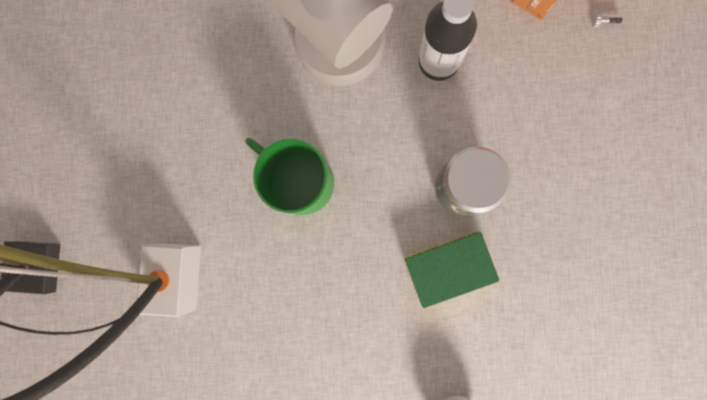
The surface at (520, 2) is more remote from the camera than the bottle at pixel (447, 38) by 4.6 in.
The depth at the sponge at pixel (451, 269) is 24.5 in.
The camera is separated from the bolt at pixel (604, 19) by 25.6 in.
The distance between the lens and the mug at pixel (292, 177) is 26.4 in.
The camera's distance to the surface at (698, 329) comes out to 24.9 in.
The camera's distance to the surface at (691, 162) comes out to 25.4 in.
